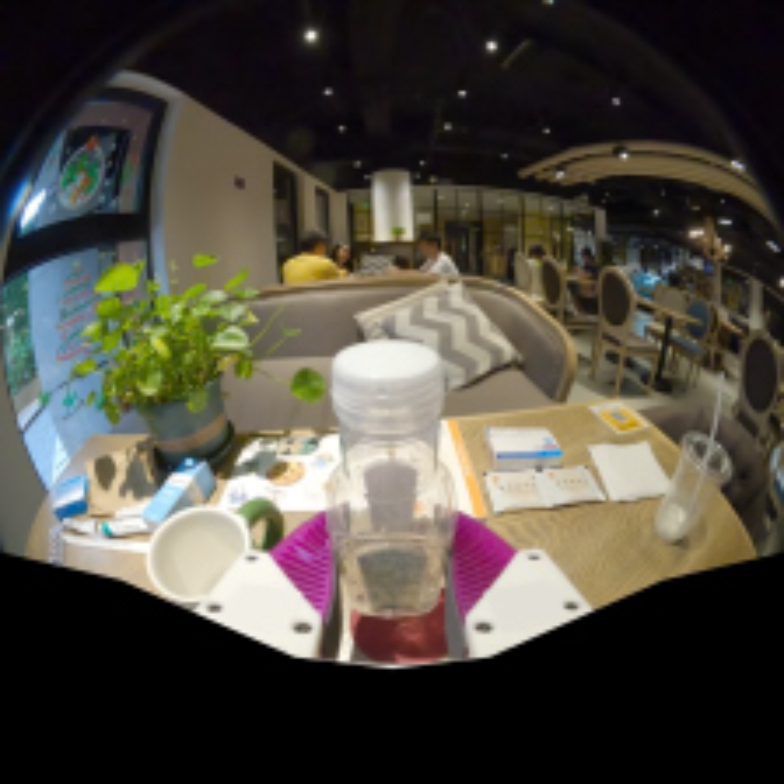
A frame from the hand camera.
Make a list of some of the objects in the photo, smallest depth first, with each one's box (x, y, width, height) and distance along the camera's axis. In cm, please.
- white cup: [147, 508, 105, 98]; 17.1 cm
- green tape roll: [238, 500, 46, 53]; 20.3 cm
- blue and white box: [144, 458, 73, 67]; 28.2 cm
- white napkin: [592, 441, 76, 63]; 30.4 cm
- blue and white box: [486, 427, 78, 45]; 35.2 cm
- chevron pillow: [382, 284, 140, 108]; 109.8 cm
- gray sofa: [224, 276, 354, 154]; 129.1 cm
- upholstered wooden chair: [592, 266, 66, 130]; 171.6 cm

